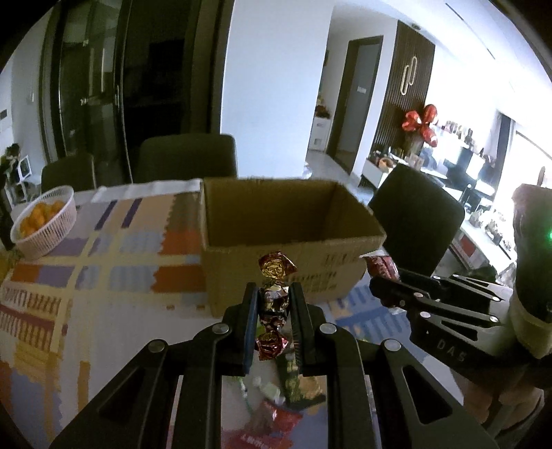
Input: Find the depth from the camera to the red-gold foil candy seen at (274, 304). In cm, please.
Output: Roughly 10.9 centimetres.
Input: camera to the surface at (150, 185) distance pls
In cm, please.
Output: Roughly 53.5 centimetres.
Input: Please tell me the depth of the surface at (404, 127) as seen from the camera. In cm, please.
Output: Roughly 184.2 centimetres.
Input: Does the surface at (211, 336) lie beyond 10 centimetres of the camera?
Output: No.
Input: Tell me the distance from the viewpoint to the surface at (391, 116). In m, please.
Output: Roughly 1.844 metres.
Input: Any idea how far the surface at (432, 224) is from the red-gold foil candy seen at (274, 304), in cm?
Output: Roughly 72.4 centimetres.
